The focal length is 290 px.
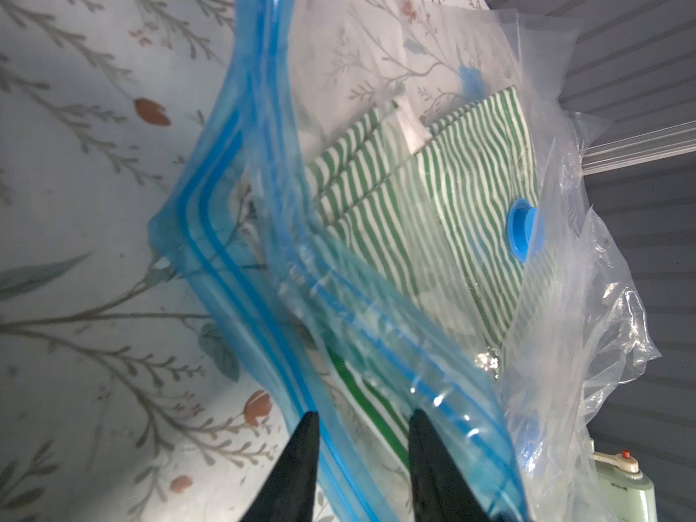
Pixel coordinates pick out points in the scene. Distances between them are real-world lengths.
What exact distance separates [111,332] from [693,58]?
2.123ft

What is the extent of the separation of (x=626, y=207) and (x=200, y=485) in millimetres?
753

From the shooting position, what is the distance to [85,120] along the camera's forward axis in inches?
3.44

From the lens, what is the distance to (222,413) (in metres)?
0.108

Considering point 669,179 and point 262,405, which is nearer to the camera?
point 262,405

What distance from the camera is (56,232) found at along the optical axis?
0.271 feet

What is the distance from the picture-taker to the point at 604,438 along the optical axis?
51.7 centimetres

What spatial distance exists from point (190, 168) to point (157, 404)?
2.88 inches

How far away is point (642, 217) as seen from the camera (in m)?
0.520

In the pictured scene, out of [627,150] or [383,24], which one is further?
[627,150]

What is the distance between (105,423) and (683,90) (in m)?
0.714

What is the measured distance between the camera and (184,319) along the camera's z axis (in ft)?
0.333

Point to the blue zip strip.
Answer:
(225, 252)

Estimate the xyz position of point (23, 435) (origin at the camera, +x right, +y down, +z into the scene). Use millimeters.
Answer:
(-81, 41, 77)

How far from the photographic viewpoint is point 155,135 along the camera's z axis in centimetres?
9.8

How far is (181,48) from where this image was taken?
10.4 centimetres

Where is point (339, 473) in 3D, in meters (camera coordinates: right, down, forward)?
(-0.003, 0.094, 0.138)

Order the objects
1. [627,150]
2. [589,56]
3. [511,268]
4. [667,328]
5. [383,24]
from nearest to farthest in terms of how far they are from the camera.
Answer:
[383,24]
[511,268]
[589,56]
[667,328]
[627,150]
